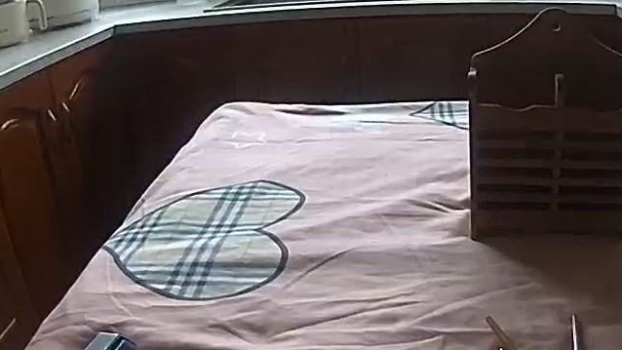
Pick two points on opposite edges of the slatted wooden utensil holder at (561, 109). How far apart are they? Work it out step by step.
True span ≈ 19.3 cm
Opposite edges: (557, 233), (559, 9)
Span in pixels = √((559 - 557)² + (233 - 9)²) = 224 px
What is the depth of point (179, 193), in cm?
60.2
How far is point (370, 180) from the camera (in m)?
0.62
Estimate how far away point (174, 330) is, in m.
0.39
